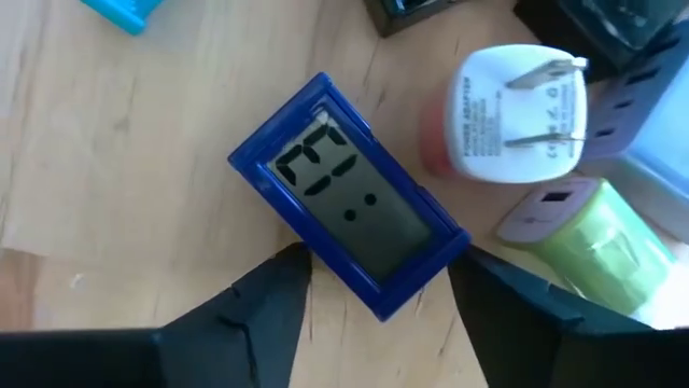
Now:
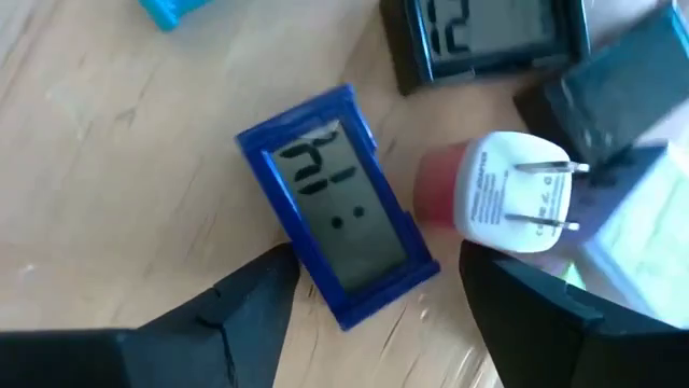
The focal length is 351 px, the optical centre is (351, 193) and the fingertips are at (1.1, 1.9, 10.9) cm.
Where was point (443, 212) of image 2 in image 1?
[442, 158]
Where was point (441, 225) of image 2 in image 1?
[448, 175]
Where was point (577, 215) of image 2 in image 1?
[614, 122]
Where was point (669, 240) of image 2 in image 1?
out of view
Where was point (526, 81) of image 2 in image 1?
out of view
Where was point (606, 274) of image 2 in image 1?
[655, 180]
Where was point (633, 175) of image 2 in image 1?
[678, 56]
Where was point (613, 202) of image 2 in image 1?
[654, 95]
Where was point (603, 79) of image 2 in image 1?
out of view
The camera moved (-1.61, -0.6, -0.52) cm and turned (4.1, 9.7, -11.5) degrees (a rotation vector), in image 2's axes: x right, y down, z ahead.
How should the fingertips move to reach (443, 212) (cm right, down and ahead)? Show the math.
Match in image 1: (442, 158)
Lens distortion: small
Corrected for the turn = (442, 158) rotated by (-4.1, -9.7, 11.5) degrees = (383, 196)
Disparity in x = 383 - 443 = -60 px
Pixels from centre = 383 - 351 = 32 px
Depth = (focal length · move right - pixels from centre · move ahead) / disparity = (351 · (-1.61) - 32 · (-0.52)) / (-60) = (-565.11 - (-16.64)) / (-60) = -548.47 / (-60) = 9.1 cm
Right of the camera = (x - centre x) · depth / focal length = (443 - 351) · 9.1 / 351 = 2.4 cm
Down from the camera = (y - centre y) · depth / focal length = (212 - 193) · 9.1 / 351 = 0.5 cm
Offset = (right, down, depth) - fingertips = (2.4, 0.5, 9.1) - (1.1, 1.9, 10.9) = (1.3, -1.4, -1.8) cm
Between the fingers? no
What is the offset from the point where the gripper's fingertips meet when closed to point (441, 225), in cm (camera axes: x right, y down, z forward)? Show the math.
Match in image 1: (448, 175)
Lens distortion: small
Corrected for the turn = (448, 175) rotated by (-4.1, -9.7, 11.5) degrees = (386, 213)
Disparity in x = 386 - 441 = -55 px
Pixels from centre = 386 - 351 = 35 px
Depth = (focal length · move right - pixels from centre · move ahead) / disparity = (351 · (-1.61) - 35 · (-0.52)) / (-55) = (-565.11 - (-18.2)) / (-55) = -546.91 / (-55) = 9.9 cm
Right of the camera = (x - centre x) · depth / focal length = (441 - 351) · 9.9 / 351 = 2.5 cm
Down from the camera = (y - centre y) · depth / focal length = (225 - 193) · 9.9 / 351 = 0.9 cm
Offset = (right, down, depth) - fingertips = (2.5, 0.9, 9.9) - (1.1, 1.9, 10.9) = (1.4, -1.0, -1.0) cm
Between the fingers? maybe
